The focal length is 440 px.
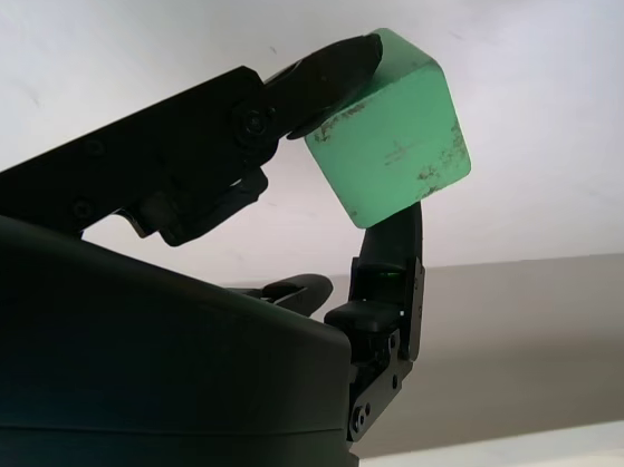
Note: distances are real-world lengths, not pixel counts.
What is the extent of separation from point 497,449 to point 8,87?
0.802m

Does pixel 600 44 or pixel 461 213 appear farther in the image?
pixel 461 213

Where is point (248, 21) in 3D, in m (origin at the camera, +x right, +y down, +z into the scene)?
(-0.041, -0.136, 0.277)

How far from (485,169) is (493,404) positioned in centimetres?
58.5

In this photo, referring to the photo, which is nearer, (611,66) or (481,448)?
(611,66)

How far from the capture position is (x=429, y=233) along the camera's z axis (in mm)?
605

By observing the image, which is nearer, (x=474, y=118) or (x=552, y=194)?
(x=474, y=118)

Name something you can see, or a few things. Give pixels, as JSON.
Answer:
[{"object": "green block", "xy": [392, 145]}]

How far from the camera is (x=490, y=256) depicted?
71.4 centimetres

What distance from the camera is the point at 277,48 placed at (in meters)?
0.299

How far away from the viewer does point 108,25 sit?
0.268 meters

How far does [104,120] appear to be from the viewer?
13.47 inches

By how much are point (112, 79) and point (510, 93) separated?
314 millimetres

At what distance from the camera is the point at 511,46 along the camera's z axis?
31.9cm

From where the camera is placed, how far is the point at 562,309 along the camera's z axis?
31.82 inches

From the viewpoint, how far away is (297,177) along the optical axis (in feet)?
1.476

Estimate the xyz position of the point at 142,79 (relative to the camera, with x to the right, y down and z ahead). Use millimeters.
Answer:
(-121, -110, 310)

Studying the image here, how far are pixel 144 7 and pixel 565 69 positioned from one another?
1.038ft
